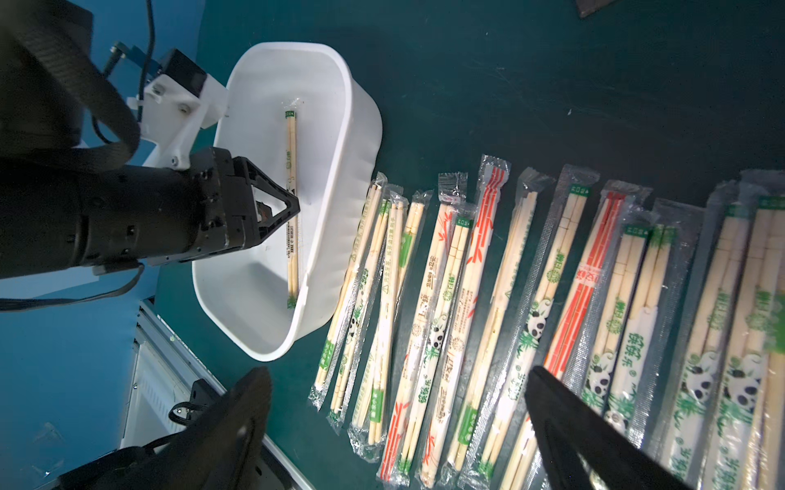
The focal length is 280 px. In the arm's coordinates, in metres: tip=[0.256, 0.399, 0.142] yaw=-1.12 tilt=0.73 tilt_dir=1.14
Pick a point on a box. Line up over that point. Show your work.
Box: pixel (352, 169)
Going straight down, the gripper lands at: (478, 319)
Gap right in the image ≈ -0.083 m
Gap up in the image ≈ 0.107 m
Image right, in the arm's axes = (cos(yaw), sin(yaw)) = (cos(-1.12), sin(-1.12)) = (0.436, -0.900)
Image up, in the arm's axes = (-sin(yaw), cos(yaw)) = (0.900, 0.436)
Move = gap right × image right + gap up × image up = -0.083 × (0.436, -0.900) + 0.107 × (0.900, 0.436) = (0.060, 0.121) m
New position = tip + move = (0.256, 0.399) + (0.060, 0.121) = (0.316, 0.520) m
Distance to move = √(0.060² + 0.121²) = 0.135 m
Lined up already (within 0.02 m)? 0.135 ≥ 0.02, so no
